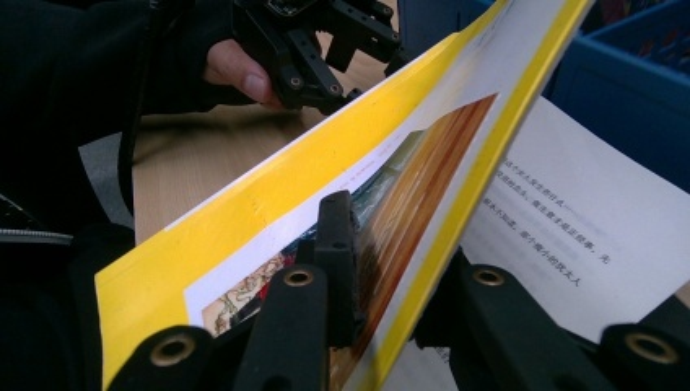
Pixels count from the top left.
Given point (402, 119) and point (171, 92), return the one closer to the camera. Answer: point (402, 119)
How far does the camera sit from point (658, 126) in millimeters? A rough figure will do. Answer: 146 millimeters
In this image, which is closer: point (197, 116) or point (410, 298)? Answer: point (410, 298)
point (272, 134) or point (458, 209) nearer to camera Answer: point (458, 209)
Give an estimate of the distance between point (458, 209) and point (402, 119). Report lengths in millimeters. A rough figure will do. Answer: 102 millimeters
